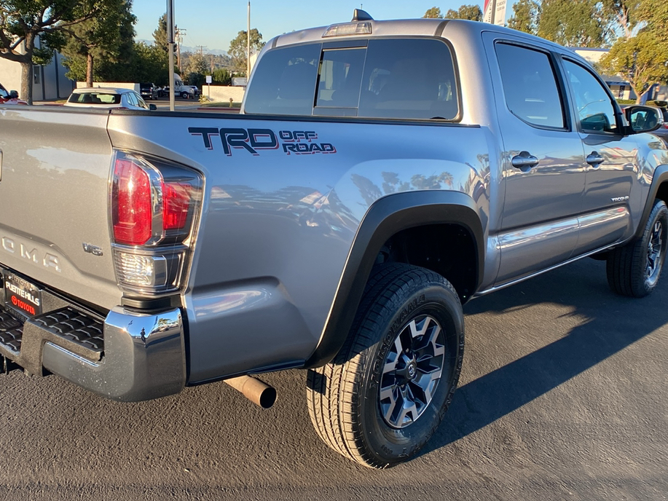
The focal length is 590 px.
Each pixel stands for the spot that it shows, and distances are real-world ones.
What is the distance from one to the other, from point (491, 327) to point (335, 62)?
7.33 feet

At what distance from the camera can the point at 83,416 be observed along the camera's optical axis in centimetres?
289

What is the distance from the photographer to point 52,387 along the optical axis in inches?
124

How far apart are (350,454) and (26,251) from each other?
5.15ft

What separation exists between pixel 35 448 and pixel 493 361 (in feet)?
8.90

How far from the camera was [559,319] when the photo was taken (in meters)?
4.78

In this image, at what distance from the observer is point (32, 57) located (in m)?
24.2

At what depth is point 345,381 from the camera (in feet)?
7.74

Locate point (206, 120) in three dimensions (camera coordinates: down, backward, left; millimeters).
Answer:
(-422, -1878, 414)

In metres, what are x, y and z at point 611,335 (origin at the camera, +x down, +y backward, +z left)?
(0.62, -4.48, -2.02)

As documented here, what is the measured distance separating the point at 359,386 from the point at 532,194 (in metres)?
1.70

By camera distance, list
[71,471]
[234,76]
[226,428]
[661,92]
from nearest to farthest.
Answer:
[71,471]
[226,428]
[661,92]
[234,76]

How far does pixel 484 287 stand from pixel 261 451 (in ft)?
4.80

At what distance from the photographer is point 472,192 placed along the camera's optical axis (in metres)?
2.91

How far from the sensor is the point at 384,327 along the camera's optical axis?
2.42m

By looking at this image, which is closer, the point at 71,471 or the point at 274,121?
the point at 274,121

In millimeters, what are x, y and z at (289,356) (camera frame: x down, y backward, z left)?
(398, -2202, 169)

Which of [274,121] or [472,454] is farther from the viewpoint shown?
[472,454]

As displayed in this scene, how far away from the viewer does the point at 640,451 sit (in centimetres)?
299

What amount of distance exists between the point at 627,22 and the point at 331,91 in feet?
204

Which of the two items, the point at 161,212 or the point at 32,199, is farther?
the point at 32,199

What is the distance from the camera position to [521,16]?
6315cm

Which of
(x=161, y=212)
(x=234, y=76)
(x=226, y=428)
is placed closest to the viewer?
(x=161, y=212)
